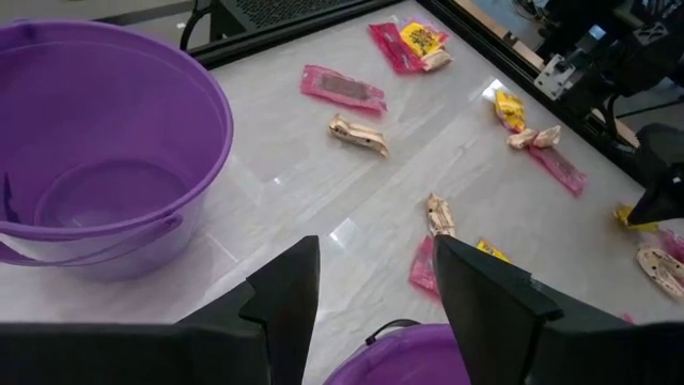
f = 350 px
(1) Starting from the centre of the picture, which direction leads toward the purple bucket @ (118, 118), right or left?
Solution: left
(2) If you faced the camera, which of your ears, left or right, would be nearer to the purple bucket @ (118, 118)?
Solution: right
